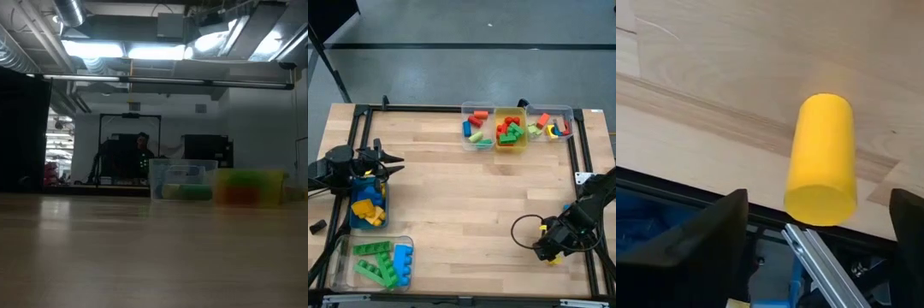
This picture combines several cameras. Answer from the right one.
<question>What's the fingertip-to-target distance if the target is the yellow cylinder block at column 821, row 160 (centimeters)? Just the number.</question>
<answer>1.7</answer>
